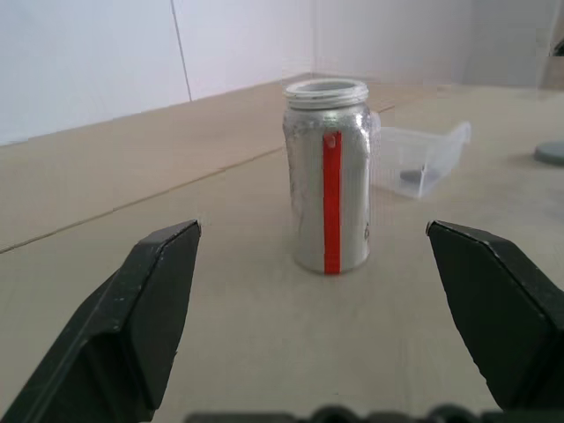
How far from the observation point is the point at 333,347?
16.2cm

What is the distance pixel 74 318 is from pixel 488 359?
0.084 meters

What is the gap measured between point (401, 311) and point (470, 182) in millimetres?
181

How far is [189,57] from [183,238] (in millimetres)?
740

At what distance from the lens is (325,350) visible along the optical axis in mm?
161

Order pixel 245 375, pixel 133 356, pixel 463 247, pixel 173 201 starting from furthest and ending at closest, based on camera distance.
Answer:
pixel 173 201 → pixel 245 375 → pixel 463 247 → pixel 133 356

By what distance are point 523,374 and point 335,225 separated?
13.6 centimetres

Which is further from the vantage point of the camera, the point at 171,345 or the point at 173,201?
the point at 173,201

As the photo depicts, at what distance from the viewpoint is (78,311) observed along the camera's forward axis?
0.063 meters

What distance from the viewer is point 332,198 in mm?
191

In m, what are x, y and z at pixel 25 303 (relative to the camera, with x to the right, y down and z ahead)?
(-0.159, 0.056, 0.209)

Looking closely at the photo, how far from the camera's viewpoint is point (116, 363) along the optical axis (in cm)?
6.1

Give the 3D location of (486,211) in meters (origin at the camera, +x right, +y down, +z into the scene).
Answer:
(0.154, -0.002, 0.261)

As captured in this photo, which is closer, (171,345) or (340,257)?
(171,345)

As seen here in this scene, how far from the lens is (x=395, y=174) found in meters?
0.292

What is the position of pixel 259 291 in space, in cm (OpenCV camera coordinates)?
(-1.4, 4.6, 20.3)

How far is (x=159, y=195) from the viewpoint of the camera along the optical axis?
1.095 ft

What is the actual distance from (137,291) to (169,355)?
0.020 m

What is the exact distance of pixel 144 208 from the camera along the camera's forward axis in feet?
1.020

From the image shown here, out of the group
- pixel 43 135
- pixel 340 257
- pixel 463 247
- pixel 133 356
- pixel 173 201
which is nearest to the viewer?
pixel 133 356

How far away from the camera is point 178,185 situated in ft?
1.155

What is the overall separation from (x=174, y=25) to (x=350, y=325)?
28.27 inches

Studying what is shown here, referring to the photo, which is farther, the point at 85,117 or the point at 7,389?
the point at 85,117
